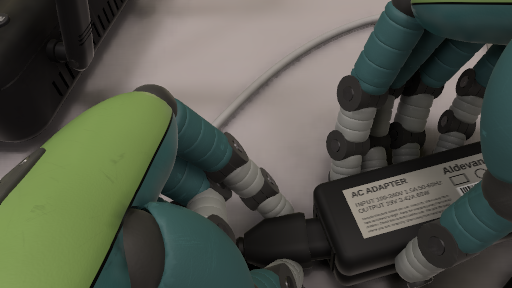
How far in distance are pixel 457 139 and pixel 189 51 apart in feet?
0.59

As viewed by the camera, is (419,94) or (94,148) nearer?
(94,148)

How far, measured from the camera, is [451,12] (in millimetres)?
135

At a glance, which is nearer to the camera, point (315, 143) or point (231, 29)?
point (315, 143)

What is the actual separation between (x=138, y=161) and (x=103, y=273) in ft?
0.10

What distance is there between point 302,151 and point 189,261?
14.9 centimetres

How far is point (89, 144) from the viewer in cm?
10.4

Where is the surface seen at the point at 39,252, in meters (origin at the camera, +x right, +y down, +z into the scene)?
(-0.038, 0.019, 0.077)

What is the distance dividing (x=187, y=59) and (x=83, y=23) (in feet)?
0.27

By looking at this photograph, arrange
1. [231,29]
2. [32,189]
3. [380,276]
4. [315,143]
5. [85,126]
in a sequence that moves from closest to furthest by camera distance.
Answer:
[32,189] < [85,126] < [380,276] < [315,143] < [231,29]

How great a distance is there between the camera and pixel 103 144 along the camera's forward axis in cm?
10.5

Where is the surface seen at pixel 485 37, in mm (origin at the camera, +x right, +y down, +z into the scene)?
(71, -33, 134)

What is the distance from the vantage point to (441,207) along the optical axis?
0.593 feet

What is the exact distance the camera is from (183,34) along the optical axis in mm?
314

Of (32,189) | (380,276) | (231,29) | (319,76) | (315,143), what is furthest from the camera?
(231,29)

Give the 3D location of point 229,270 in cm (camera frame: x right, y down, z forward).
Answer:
(-0.7, 3.2, 10.9)

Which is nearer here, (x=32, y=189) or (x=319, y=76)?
(x=32, y=189)

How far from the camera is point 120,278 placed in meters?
0.09

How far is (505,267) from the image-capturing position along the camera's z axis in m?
0.19

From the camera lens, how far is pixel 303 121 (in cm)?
25.4

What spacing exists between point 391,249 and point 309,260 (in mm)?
34

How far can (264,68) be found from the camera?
11.19 inches

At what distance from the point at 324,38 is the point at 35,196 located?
0.24 metres
